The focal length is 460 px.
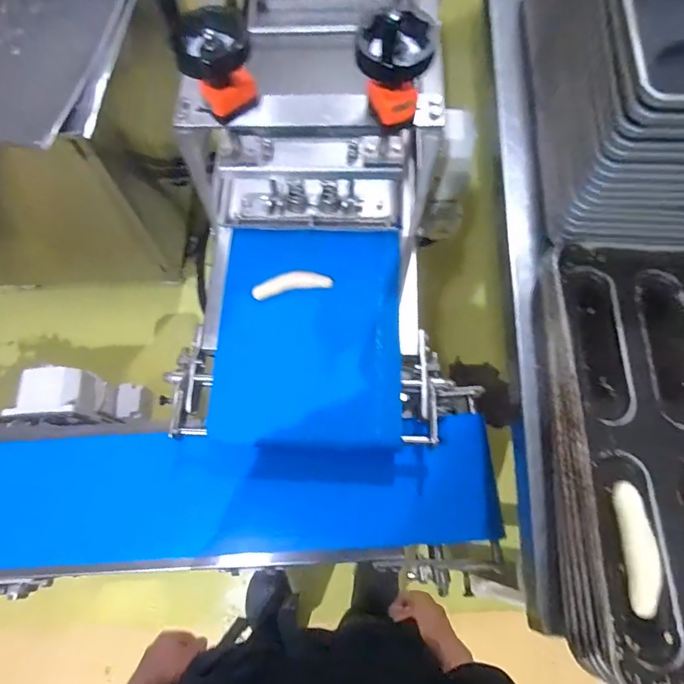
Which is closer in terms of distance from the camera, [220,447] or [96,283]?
[220,447]

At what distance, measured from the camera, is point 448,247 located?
5.430ft

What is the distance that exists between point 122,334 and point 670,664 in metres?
1.993

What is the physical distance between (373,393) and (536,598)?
1.142 feet

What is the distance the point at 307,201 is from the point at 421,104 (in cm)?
25.1

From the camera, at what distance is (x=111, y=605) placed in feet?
4.626

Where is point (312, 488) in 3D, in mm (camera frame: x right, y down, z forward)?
(-50, 244, 742)

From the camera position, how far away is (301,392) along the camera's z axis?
750mm

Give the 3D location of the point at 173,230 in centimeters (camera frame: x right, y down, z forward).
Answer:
(-68.4, -44.7, 182.8)

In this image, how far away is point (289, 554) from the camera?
0.731 m

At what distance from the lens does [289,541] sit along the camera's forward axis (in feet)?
2.409

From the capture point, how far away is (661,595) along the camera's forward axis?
0.482 m

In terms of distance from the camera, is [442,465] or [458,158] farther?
[458,158]

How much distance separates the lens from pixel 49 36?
1.052 metres

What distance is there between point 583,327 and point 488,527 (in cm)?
34.6

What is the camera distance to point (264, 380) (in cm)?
75.0

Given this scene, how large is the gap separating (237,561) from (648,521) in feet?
1.837

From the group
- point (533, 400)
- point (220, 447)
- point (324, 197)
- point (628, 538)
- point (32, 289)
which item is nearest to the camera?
point (628, 538)

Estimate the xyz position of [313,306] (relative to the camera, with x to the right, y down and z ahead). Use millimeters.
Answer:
(-51, -59, 779)

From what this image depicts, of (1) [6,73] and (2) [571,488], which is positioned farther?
(1) [6,73]

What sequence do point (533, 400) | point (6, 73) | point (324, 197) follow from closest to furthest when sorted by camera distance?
point (533, 400), point (324, 197), point (6, 73)

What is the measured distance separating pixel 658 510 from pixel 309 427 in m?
0.466

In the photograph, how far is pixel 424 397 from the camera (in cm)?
73.7
